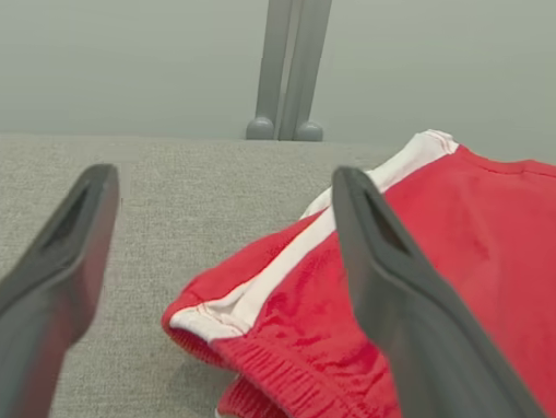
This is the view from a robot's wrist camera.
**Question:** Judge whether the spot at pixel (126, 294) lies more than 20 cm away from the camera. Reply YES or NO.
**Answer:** YES.

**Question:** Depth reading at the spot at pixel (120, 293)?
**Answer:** 26.1 cm.

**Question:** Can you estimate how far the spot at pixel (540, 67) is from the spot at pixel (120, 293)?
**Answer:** 73.3 cm.

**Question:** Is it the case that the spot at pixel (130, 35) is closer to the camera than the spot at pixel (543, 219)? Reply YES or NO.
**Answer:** NO.

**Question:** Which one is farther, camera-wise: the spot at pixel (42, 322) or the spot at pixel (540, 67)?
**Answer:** The spot at pixel (540, 67).

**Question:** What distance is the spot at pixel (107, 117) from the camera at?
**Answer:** 70.5 cm.

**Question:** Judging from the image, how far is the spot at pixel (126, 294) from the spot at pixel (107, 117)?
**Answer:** 50.0 cm.

